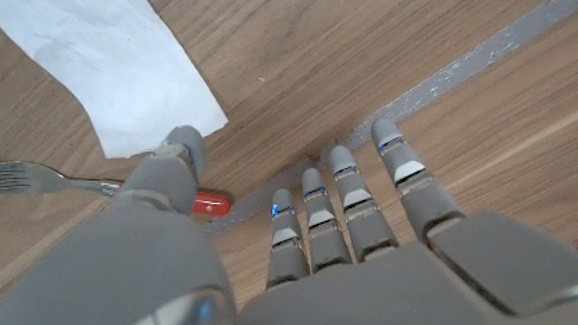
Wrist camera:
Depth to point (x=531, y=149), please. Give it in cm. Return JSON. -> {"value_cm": 28.1}
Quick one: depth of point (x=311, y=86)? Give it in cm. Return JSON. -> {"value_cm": 22.9}
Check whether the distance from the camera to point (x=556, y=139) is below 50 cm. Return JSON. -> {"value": true}
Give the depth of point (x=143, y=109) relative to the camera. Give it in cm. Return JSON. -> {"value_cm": 21.9}
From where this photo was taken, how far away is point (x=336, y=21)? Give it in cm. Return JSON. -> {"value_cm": 21.1}
